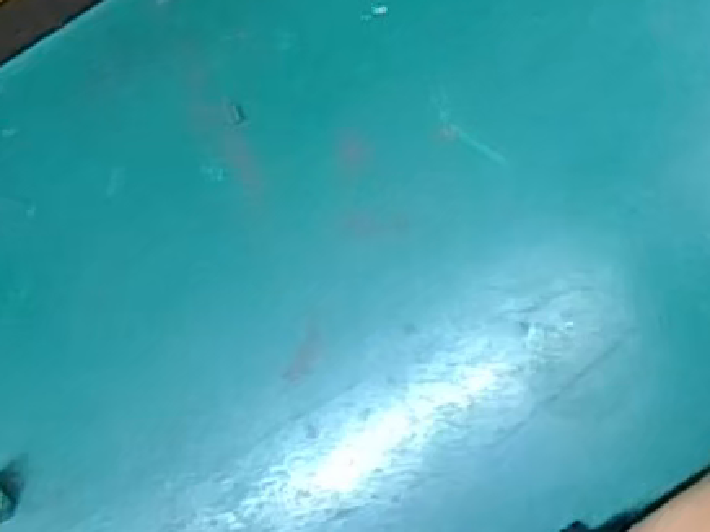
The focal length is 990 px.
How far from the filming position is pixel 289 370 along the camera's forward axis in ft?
0.865

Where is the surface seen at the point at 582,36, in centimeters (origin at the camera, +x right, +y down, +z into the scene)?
(5.6, -5.7, 23.5)

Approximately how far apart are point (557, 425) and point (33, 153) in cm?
15.6

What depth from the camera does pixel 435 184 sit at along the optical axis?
0.247 meters

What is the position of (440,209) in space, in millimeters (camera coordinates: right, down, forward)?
(22, -15, 248)

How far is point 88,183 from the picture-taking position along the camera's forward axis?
0.273m

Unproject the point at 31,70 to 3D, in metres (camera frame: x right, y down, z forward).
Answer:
(-0.085, -0.054, 0.278)

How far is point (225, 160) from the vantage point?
262mm

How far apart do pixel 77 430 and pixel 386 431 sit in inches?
3.32

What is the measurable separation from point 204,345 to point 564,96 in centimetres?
11.3

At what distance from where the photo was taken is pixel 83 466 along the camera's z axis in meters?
0.282

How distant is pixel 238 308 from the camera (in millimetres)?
267

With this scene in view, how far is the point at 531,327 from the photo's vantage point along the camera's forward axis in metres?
0.241

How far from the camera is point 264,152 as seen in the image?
0.259 metres

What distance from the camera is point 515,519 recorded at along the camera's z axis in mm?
241
